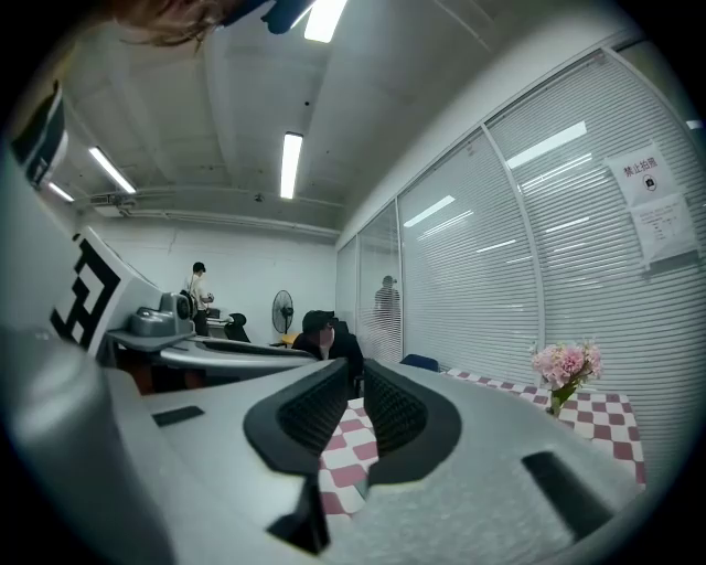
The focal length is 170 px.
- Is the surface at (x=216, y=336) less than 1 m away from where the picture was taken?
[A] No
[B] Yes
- A
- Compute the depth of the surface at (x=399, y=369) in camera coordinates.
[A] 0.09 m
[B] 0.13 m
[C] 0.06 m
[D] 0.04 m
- A
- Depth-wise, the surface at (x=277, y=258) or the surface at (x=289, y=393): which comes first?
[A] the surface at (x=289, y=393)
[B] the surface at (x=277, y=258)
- A
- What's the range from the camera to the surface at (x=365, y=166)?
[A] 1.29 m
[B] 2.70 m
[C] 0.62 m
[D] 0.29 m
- B
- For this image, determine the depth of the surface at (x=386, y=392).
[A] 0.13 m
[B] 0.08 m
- B
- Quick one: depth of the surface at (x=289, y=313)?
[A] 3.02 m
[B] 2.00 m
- A
